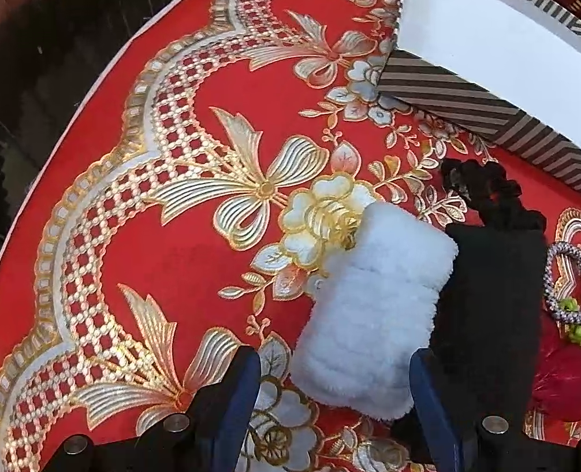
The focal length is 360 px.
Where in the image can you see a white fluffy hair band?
[373, 316]

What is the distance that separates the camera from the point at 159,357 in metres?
0.142

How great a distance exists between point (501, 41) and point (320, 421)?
312 mm

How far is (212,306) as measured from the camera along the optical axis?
151 millimetres

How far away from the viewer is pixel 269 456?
131mm

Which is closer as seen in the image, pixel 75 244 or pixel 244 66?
pixel 75 244

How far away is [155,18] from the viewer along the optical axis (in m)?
0.211

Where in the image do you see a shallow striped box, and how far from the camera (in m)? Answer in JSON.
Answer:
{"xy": [454, 97], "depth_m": 0.171}

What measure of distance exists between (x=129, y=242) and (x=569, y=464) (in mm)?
184

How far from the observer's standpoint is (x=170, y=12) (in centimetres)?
21.3

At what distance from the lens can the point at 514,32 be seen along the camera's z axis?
0.242 m

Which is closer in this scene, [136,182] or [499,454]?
[499,454]

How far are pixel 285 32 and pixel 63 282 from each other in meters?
0.197

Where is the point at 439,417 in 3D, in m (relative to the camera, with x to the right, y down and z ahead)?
(0.038, 0.046, 0.077)

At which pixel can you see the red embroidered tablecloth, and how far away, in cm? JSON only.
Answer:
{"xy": [136, 253], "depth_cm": 15.7}

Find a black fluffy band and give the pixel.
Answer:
(488, 311)

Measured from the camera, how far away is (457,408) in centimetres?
7.6

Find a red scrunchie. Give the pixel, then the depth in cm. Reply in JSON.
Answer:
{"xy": [563, 374], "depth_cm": 13.3}

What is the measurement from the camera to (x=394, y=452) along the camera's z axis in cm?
13.4

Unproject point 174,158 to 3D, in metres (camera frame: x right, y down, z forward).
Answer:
(-0.059, -0.040, 0.173)

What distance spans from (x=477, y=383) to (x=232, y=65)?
208 millimetres

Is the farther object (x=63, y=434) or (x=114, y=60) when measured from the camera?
(x=114, y=60)
